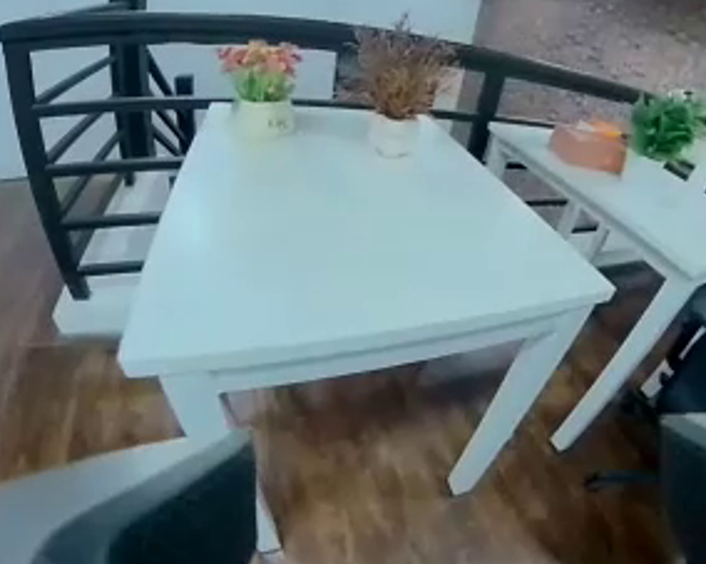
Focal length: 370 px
### The surface at (406, 354) farther than the surface at (160, 344) by in cm?
9.7

### If you measured straight from the surface at (684, 493) to the surface at (679, 80) with a ruler, what would you get in cm?
530.4

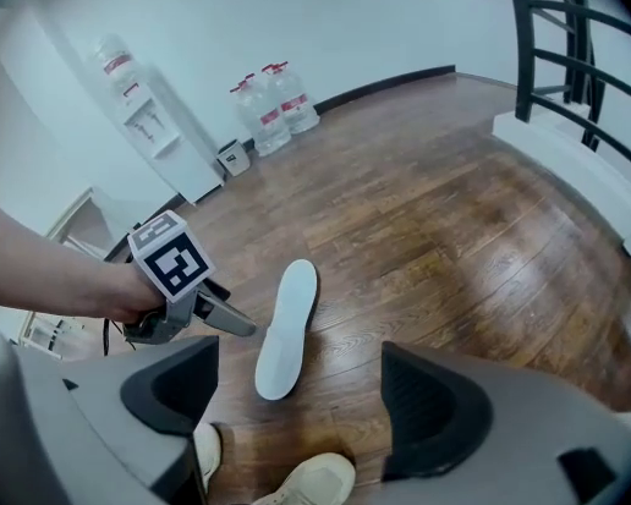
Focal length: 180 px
### The surface at (328, 217) farther than the surface at (245, 356) by in cm?
19.6

### If you measured straight from the surface at (258, 409) to the surface at (245, 356) with a ruler, what would you get in cm?
14.6

